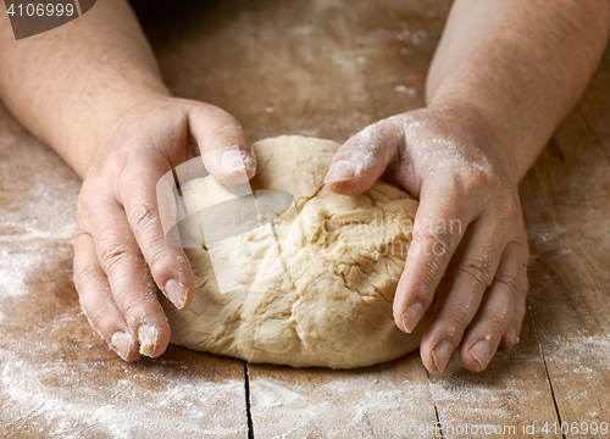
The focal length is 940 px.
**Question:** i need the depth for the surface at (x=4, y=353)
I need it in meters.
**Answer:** About 0.671 meters

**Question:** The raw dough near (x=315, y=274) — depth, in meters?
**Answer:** About 0.650 meters

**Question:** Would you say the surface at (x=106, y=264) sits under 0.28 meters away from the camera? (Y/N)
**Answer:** N

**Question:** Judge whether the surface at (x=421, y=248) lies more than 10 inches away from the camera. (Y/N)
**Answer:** Y

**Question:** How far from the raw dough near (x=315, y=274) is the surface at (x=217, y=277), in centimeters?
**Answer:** About 7.0 centimeters

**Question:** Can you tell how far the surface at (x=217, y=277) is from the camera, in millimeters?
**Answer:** About 665 millimeters

